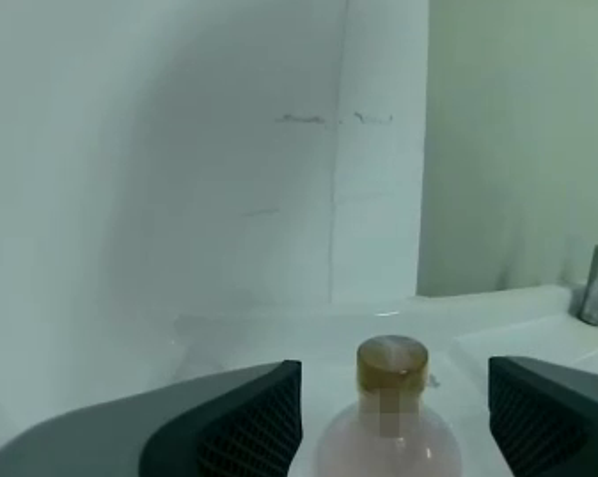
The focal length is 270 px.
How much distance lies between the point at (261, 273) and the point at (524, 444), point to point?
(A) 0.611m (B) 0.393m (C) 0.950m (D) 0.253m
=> (D)
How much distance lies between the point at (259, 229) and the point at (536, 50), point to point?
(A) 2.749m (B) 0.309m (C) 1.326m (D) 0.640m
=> (D)
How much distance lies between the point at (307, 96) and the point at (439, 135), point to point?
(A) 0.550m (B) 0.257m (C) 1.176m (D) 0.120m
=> (B)
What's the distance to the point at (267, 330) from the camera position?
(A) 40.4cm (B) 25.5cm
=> (B)
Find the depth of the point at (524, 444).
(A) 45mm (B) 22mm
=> (A)
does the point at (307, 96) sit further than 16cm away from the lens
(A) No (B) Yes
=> (B)
